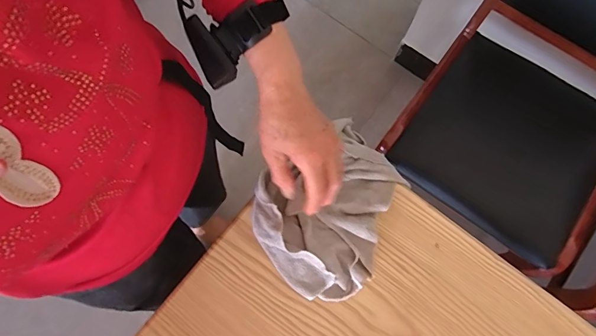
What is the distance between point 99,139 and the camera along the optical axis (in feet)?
0.838

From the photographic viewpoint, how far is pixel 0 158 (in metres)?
0.213

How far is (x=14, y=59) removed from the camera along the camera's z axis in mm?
195

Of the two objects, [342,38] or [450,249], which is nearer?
[450,249]

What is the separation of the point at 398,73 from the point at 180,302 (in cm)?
109.3

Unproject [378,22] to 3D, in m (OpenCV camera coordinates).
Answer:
(0.286, -0.520, 1.393)

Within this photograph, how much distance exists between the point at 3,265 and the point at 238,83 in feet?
3.429

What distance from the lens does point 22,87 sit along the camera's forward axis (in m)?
0.208

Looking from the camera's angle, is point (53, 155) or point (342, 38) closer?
point (53, 155)

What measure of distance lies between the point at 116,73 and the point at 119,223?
0.167m

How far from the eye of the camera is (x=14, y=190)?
227 mm

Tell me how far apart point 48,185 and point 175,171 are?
17.0 centimetres

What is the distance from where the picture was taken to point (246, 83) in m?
1.242

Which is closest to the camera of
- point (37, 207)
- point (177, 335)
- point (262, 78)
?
point (37, 207)

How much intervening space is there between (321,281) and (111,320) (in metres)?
0.958

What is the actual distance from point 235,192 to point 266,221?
72.7 centimetres

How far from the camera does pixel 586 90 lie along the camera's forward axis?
0.920m

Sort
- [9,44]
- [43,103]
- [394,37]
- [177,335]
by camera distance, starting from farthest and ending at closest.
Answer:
[394,37] → [177,335] → [43,103] → [9,44]

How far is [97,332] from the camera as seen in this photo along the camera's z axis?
112.0 centimetres

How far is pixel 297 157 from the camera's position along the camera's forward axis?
398 mm

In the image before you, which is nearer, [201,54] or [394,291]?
[201,54]

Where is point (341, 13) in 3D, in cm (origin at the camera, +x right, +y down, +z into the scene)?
(15.7, -55.9, 141.0)

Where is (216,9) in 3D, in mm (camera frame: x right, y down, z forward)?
(-82, -157, 388)
